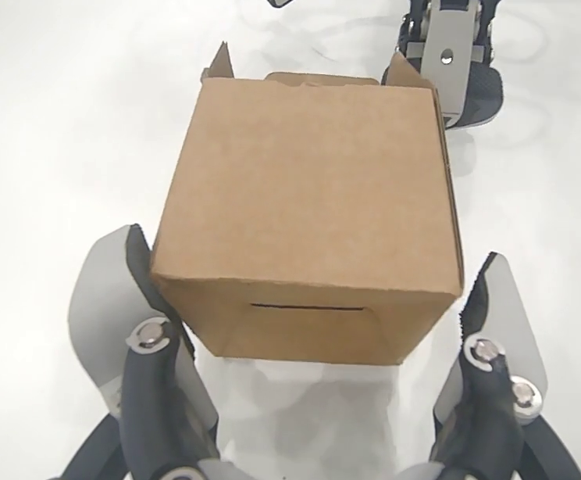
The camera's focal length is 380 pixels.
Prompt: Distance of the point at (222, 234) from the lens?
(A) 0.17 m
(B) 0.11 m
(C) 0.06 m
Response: B

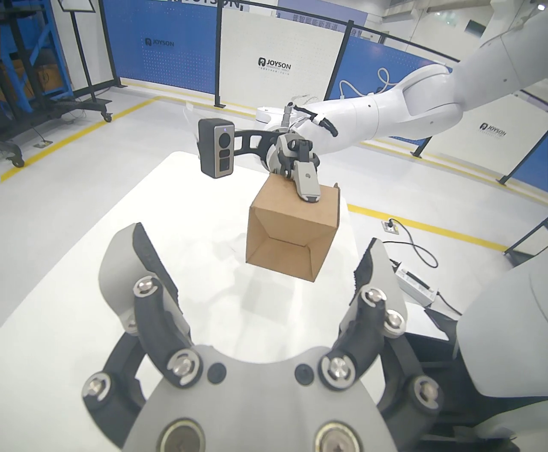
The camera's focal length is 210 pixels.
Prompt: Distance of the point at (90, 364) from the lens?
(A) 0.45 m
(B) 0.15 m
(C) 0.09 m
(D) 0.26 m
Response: D

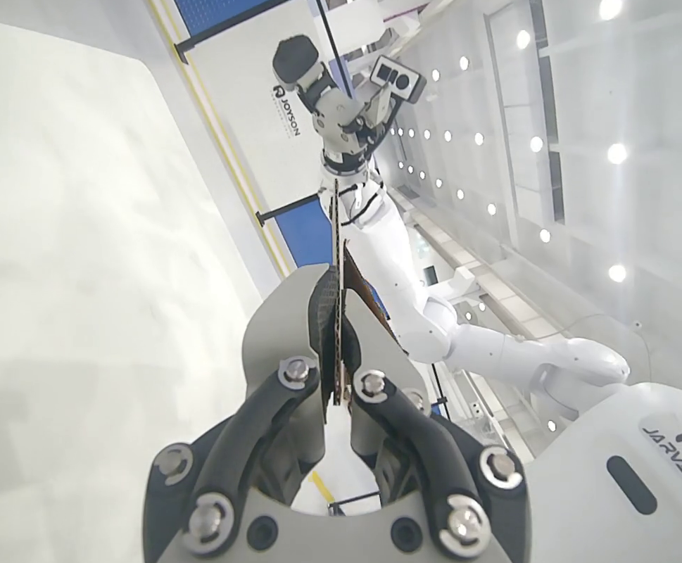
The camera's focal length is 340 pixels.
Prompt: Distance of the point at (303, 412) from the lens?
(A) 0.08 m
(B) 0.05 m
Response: A

